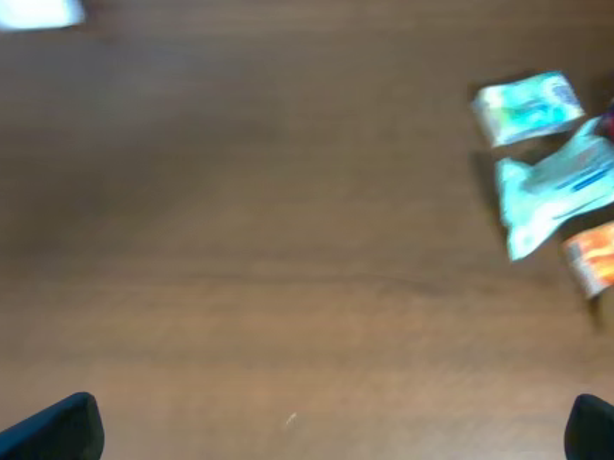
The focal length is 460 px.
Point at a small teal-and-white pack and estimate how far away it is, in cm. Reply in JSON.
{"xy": [531, 107], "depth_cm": 40.7}
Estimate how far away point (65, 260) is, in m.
0.402
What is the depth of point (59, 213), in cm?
41.5
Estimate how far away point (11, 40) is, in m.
0.471
